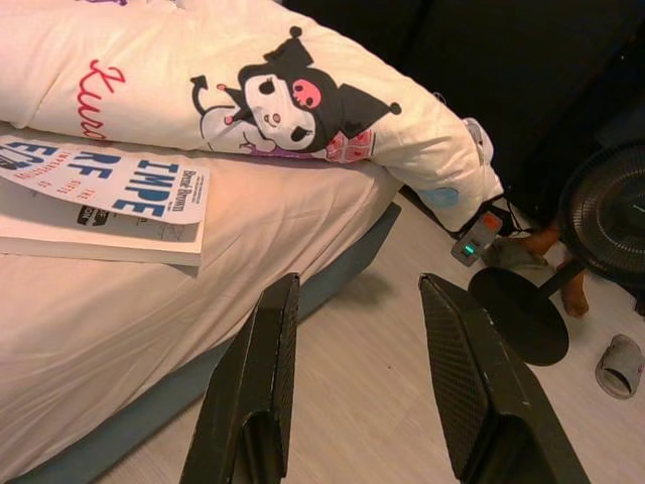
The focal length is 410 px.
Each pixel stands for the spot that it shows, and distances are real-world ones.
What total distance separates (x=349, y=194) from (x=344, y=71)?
0.537 ft

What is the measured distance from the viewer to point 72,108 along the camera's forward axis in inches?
16.66

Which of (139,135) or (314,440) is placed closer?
(139,135)

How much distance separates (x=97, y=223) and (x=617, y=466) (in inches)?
47.33

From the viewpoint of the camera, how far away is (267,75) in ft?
1.624

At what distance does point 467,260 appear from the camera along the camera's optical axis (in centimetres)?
127.2

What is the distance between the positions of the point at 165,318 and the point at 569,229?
3.043 ft

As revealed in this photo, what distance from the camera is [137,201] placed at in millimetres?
378

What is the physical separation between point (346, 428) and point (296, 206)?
54.1cm

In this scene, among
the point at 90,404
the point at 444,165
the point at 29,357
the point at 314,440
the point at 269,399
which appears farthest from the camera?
the point at 314,440

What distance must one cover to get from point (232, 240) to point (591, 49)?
2.988 ft

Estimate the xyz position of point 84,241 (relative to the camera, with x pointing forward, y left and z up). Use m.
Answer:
(0.359, 0.209, -0.004)

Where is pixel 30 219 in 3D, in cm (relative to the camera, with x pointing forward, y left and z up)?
(35.9, 25.7, 1.5)

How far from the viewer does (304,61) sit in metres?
0.537

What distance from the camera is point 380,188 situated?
0.654 m

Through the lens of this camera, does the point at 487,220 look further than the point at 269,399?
Yes

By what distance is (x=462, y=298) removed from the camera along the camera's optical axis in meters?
0.094

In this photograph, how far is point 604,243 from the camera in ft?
3.088

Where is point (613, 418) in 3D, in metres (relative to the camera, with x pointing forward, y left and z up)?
(1.064, -0.755, -0.474)

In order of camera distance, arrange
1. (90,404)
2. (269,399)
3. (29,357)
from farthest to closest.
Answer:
(90,404) → (29,357) → (269,399)

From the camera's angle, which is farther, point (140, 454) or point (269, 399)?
point (140, 454)

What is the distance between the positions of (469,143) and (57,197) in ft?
1.723

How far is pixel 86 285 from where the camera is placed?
348 mm
